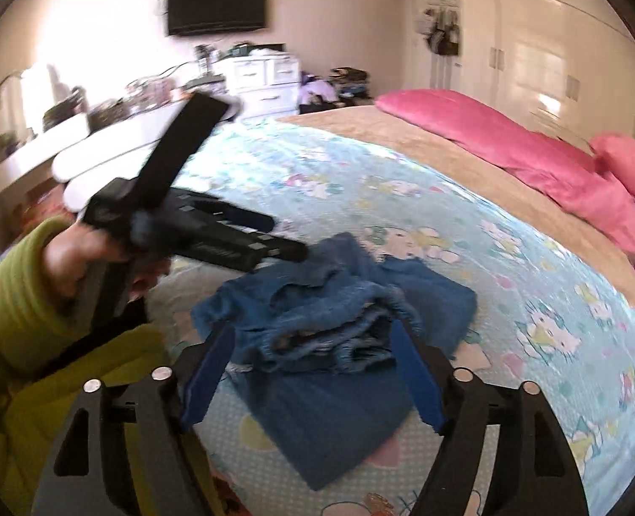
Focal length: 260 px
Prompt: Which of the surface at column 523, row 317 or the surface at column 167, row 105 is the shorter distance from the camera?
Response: the surface at column 523, row 317

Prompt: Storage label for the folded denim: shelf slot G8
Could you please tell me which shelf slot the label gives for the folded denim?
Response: The label gives shelf slot G8.

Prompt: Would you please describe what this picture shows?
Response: A folded piece of blue denim lies on a light blue patterned bedspread, with black gripper jaws in the foreground and a person in a yellow-green sleeve holding a black handheld device at the left.

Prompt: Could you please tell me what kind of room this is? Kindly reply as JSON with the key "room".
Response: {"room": "bedroom"}

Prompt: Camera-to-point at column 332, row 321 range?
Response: 0.183 m

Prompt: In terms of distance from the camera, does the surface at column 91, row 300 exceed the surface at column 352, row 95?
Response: no

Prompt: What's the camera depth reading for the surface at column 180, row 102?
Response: 1.165 m

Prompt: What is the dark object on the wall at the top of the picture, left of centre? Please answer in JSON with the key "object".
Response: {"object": "flat-screen TV"}

